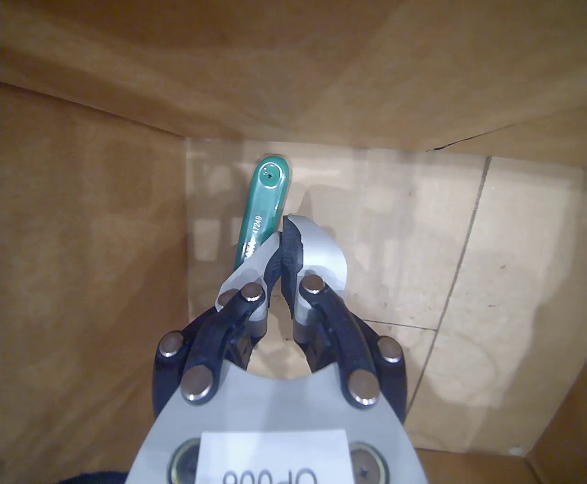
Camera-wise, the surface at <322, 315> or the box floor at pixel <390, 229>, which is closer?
the surface at <322, 315>
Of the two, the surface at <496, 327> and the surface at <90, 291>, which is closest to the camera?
It looks like the surface at <90, 291> is nearer.
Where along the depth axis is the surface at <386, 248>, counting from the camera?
Roughly 13.1 centimeters from the viewpoint.
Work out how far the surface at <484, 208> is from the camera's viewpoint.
Its depth is about 11.4 centimeters.
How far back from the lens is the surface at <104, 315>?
About 10.2 centimeters from the camera.
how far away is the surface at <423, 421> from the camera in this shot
The surface at <423, 421> sits about 15.0 centimeters away.
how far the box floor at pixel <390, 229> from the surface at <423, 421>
Looks like 14.8 centimeters.
